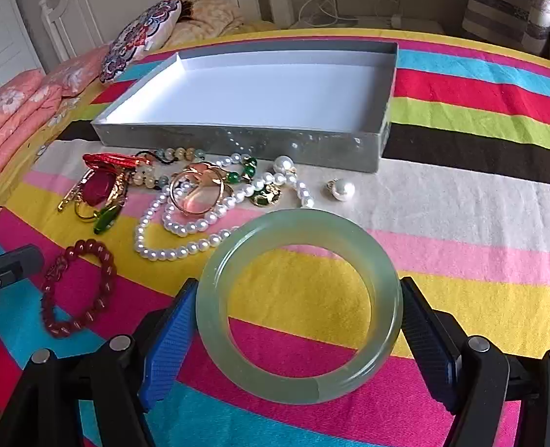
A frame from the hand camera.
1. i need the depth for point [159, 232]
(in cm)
It's 19.4 cm away.
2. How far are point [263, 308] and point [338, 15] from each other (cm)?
Approximately 103.2 cm.
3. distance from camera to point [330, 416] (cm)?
Close to 11.2 cm.
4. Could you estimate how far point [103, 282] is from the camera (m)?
Looks like 0.177 m.
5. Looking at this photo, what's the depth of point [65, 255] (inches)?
Point [65, 255] sits about 7.9 in away.
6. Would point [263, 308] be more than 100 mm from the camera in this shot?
yes
